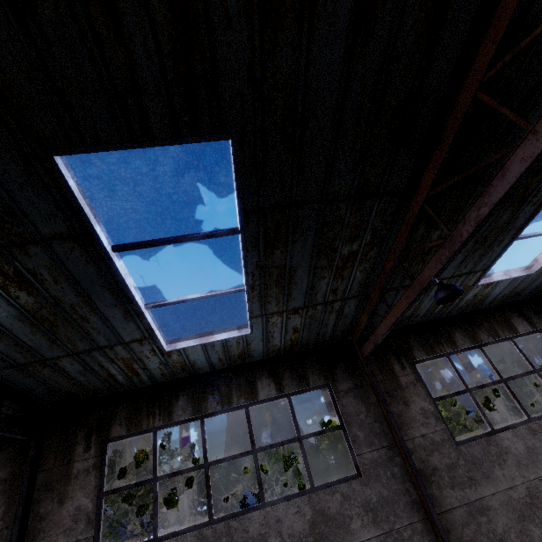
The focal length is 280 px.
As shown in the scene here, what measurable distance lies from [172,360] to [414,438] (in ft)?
19.8

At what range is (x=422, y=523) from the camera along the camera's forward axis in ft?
18.7

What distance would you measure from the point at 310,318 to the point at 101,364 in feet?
15.5

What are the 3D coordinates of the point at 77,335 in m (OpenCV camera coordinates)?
(-3.52, 1.18, 5.13)

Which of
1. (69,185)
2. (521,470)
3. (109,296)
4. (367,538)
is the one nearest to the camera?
(69,185)

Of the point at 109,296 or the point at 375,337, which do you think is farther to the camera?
the point at 375,337

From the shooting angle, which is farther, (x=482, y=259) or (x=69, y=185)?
(x=482, y=259)

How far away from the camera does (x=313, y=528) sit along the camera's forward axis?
5629 millimetres

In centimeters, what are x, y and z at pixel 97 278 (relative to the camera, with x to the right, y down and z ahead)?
(-265, 13, 429)

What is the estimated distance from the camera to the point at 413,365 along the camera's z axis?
7.68m

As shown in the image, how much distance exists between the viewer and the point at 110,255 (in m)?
3.99

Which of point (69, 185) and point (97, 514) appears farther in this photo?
point (97, 514)

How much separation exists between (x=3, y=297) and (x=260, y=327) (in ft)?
14.5

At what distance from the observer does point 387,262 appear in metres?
5.68

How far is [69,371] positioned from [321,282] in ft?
18.3

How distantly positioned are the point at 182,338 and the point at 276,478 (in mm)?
20050

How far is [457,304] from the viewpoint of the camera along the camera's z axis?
8161 mm

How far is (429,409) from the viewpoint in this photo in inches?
277

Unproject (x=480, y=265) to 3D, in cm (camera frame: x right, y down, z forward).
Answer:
(511, -11, 683)

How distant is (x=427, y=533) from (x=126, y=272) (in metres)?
7.72

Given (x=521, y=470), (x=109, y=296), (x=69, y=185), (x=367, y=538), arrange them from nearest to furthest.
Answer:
(x=69, y=185) < (x=109, y=296) < (x=367, y=538) < (x=521, y=470)

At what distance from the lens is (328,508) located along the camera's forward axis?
5.83m

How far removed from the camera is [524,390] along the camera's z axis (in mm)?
34257
